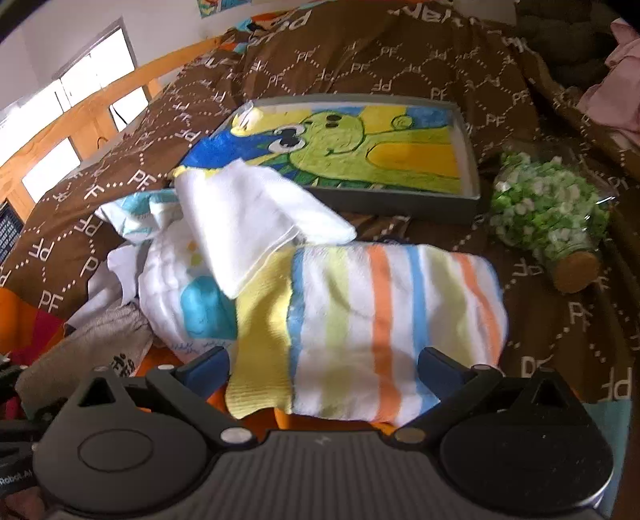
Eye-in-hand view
From the camera's viewpoint, the closer of the point at (443, 85) and the point at (198, 435) is the point at (198, 435).
Measured from the camera, the point at (96, 314) is 7.5 inches away.
Of the point at (303, 374) and the point at (545, 342), the more remote from the camera is the point at (545, 342).
The distance from the camera to the point at (373, 69) is 17.8 inches.
A string stretched from the point at (198, 435) to the point at (303, 374) would measure 3.2 inches.
